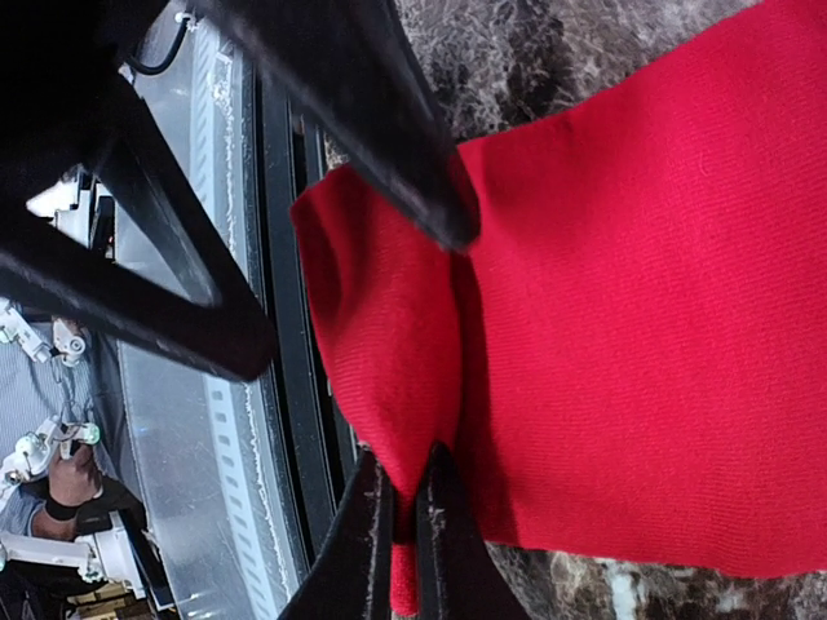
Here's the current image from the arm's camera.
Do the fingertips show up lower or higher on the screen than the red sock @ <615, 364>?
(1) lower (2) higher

1

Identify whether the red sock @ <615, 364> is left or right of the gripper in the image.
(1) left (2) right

2

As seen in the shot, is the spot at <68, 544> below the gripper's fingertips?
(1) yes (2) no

1

